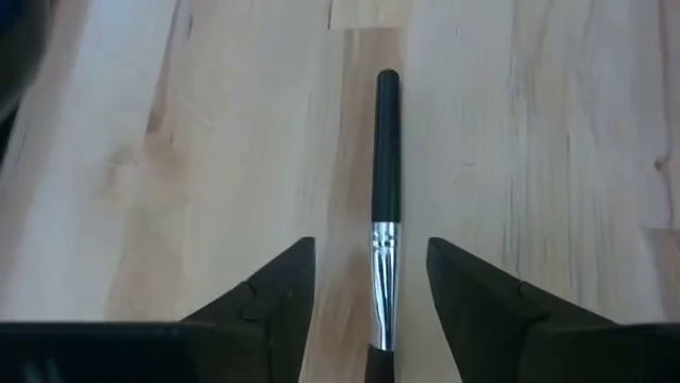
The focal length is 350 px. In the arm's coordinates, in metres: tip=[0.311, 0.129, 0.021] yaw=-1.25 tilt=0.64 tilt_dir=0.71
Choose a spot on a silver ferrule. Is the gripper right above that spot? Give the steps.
Silver ferrule: pixel (386, 229)
Where the gripper would land: (388, 259)
Error right in the picture ≈ 0.000 m
Error up in the picture ≈ 0.013 m
Picture right, in the arm's axes = (cos(yaw), sin(yaw)) = (cos(-1.25), sin(-1.25)) = (0.315, -0.949)
Picture up, in the arm's axes = (-sin(yaw), cos(yaw)) = (0.949, 0.315)
Move = error right × picture right + error up × picture up = 0.000 × (0.315, -0.949) + 0.013 × (0.949, 0.315) = (0.012, 0.004) m
New position = tip + move = (0.311, 0.129) + (0.012, 0.004) = (0.323, 0.133) m
Length of the move = √(0.012² + 0.004²) = 0.013 m
Lined up (within 0.02 m)? 0.013 < 0.02, so yes
